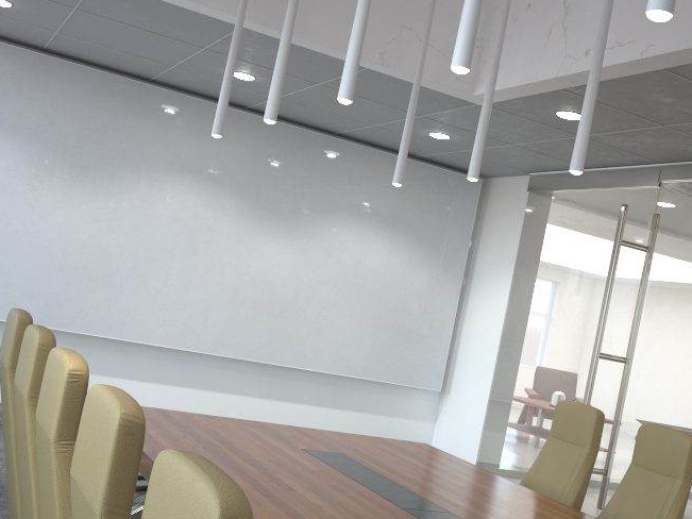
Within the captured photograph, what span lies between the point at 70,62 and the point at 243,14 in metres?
3.37

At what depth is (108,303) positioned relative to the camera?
29.9ft

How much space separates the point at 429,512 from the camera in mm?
4191

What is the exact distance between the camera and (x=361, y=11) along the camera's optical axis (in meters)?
4.27

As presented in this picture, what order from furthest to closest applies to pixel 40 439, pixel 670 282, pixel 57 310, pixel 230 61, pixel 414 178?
pixel 414 178
pixel 57 310
pixel 670 282
pixel 230 61
pixel 40 439

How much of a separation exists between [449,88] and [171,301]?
3.74m

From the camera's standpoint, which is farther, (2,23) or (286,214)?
(286,214)

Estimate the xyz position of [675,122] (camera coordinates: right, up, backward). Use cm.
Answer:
(240, 100, -683)

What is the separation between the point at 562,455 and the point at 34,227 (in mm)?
5350

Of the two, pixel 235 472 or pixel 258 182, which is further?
pixel 258 182

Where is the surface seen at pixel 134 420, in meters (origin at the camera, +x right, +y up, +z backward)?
(-0.50, -0.38, -2.23)

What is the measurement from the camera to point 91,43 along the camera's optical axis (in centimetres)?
819

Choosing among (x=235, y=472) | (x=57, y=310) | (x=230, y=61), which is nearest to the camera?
(x=235, y=472)

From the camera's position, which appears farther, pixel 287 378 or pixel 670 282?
pixel 287 378

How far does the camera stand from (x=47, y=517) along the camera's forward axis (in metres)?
3.17

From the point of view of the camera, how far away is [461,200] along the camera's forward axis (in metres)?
10.7

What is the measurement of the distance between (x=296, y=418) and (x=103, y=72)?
13.3 ft

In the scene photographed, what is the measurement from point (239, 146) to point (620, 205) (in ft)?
12.4

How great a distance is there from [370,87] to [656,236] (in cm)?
283

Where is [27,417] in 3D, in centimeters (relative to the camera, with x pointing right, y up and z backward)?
(-122, -61, -365)

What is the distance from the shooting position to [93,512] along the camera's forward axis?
7.35 feet

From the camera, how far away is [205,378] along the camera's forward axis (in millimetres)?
9748

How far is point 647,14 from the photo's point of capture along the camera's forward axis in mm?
2453
